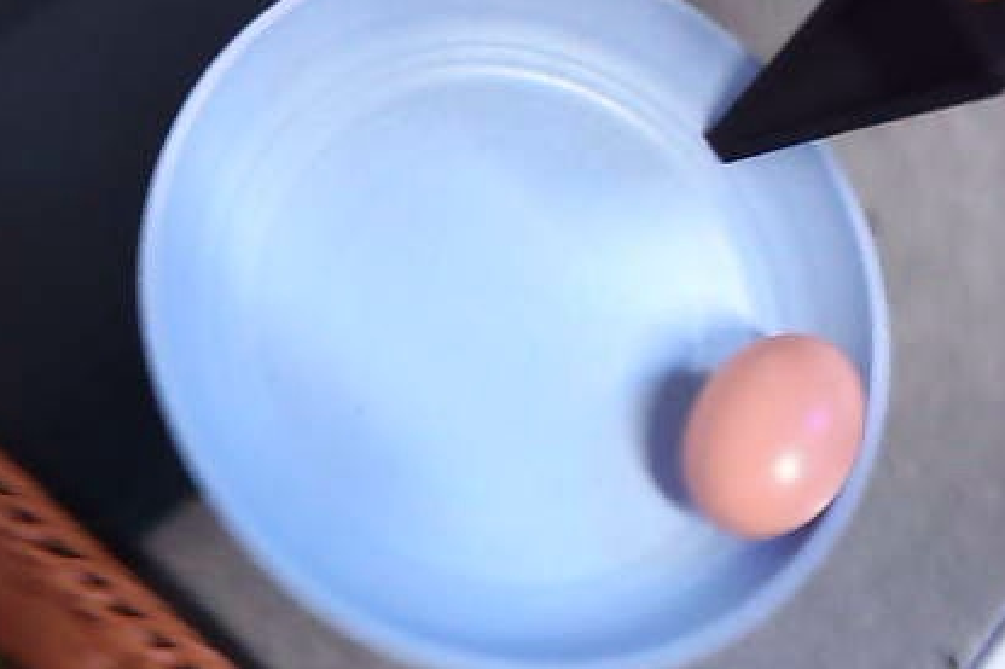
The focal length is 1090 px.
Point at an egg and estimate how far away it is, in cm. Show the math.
Location: (776, 419)
Opposite edges: (715, 523), (833, 346)
Span in pixels = √((833 - 715)² + (523 - 346)²) = 213 px
Real span ≈ 5.7 cm
Distance = focal length · real span / span in pixels = 1090 · 5.7 / 213 = 29.2 cm
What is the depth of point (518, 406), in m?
0.316
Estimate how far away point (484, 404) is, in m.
0.314
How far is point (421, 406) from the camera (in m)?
0.310
